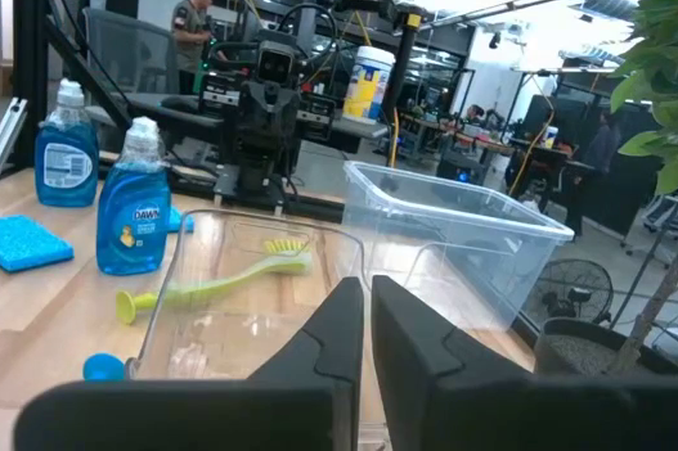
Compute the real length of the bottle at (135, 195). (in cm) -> 16.5 cm
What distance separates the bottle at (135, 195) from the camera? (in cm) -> 42.0 cm
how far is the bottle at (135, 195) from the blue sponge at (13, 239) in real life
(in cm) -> 14.2 cm
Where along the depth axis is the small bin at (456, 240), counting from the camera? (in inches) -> 17.7 in
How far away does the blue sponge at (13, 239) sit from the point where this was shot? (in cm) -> 43.1 cm
